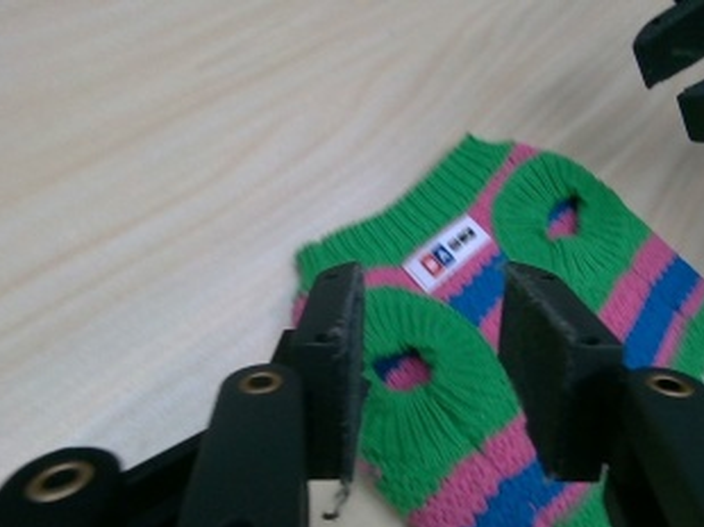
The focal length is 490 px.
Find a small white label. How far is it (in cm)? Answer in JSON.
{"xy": [441, 255], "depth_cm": 19.0}
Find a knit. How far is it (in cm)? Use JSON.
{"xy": [525, 207], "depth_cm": 21.5}
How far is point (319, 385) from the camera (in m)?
0.08
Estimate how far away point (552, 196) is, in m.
0.22
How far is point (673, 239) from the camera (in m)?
0.23
